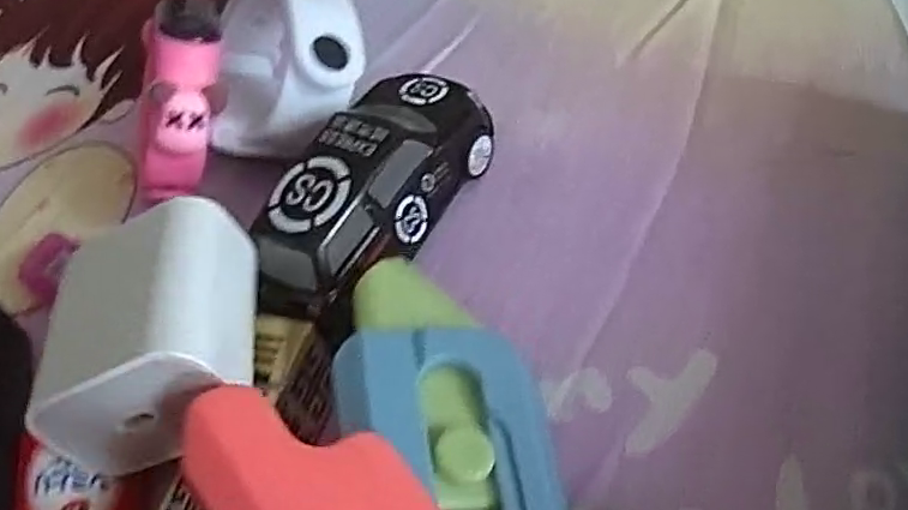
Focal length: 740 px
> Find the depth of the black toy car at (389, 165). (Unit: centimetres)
15.5 cm
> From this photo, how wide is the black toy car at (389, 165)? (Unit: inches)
1.3 in
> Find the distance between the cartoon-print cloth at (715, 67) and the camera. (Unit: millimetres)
177 mm
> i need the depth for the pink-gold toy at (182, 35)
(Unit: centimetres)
16.4 cm
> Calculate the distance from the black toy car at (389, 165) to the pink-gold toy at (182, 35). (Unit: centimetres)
6.5 cm
